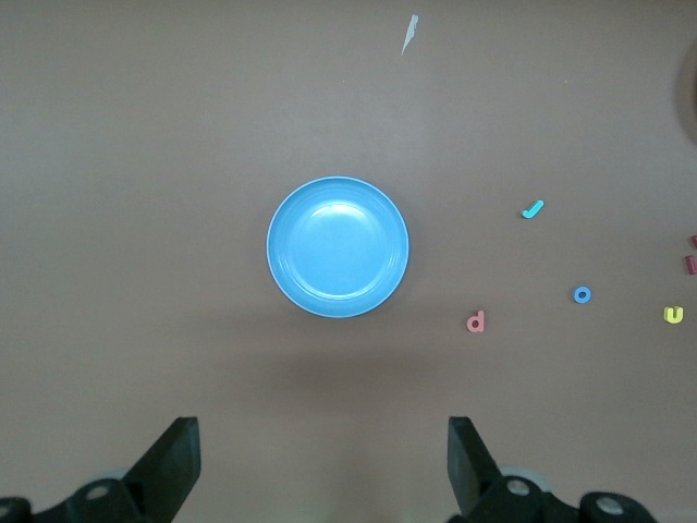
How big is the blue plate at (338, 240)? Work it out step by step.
Real span ~ 19.8 cm
Edge pixels: (337, 177), (337, 317)
Span in the image = 317 - 177 = 140 px
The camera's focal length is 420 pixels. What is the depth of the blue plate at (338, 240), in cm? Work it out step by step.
Depth = focal length * real span / span in the image = 420 * 19.8 / 140 = 59.4 cm
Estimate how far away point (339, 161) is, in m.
0.59
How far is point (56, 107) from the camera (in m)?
0.58
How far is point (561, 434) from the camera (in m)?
0.65
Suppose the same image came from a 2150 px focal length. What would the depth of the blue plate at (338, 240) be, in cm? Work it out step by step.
Depth = focal length * real span / span in the image = 2150 * 19.8 / 140 = 304.1 cm
